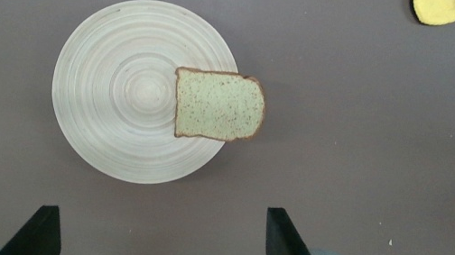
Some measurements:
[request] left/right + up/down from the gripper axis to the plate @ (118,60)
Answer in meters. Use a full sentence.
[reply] To line the gripper up with the plate @ (118,60) in its own frame, it should move 0.101 m to the left and 0.061 m up.
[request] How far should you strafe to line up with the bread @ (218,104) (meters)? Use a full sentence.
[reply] The arm's lateral step to align the jaws with the bread @ (218,104) is 0.059 m to the right.
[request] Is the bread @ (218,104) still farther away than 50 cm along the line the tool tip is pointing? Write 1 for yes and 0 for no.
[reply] 0
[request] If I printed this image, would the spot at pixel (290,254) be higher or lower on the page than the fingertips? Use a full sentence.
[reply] The spot at pixel (290,254) is lower in the image.
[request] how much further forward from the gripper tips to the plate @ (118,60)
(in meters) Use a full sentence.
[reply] Moving straight along its axis, the tool tip reaches the level of the plate @ (118,60) after 0.411 m.
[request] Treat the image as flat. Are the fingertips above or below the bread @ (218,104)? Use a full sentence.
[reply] In the image, the fingertips are below the bread @ (218,104).
